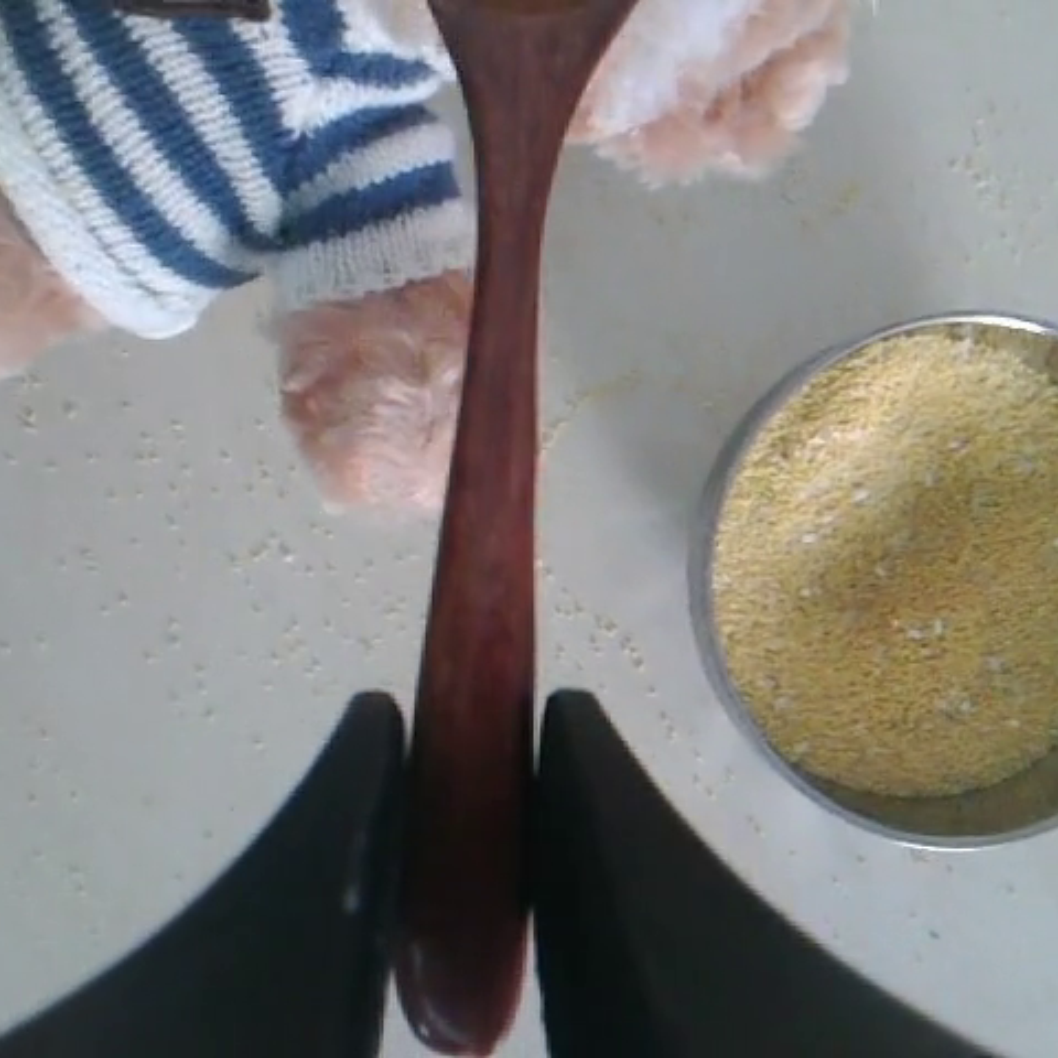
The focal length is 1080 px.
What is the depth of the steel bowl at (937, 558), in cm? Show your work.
Physical span ≈ 13.9 cm
Endpoints: (937, 316), (937, 847)
Span in pixels = 847 − 316 = 531 px
Distance from the camera = focal length × physical span ÷ span in pixels = 1080 × 13.9 ÷ 531 = 28.3 cm
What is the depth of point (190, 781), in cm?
33.0
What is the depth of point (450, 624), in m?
0.109
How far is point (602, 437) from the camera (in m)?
0.342
